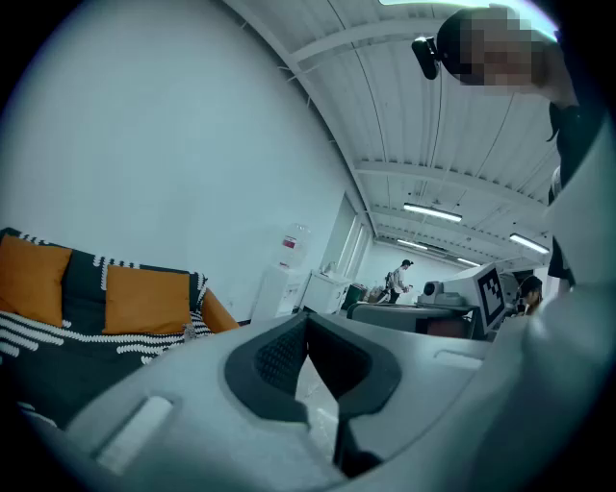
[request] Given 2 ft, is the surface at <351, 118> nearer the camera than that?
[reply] no
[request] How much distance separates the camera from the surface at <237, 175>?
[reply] It's about 3.4 ft away.
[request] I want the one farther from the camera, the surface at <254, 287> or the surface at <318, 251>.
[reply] The more distant is the surface at <318, 251>.
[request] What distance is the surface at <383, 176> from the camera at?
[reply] 8.2 ft.
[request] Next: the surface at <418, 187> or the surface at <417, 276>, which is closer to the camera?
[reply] It looks like the surface at <418, 187> is nearer.
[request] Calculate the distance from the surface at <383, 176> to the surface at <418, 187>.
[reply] Somewhere around 2.4 ft.
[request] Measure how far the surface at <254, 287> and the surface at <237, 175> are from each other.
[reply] Roughly 3.7 ft.
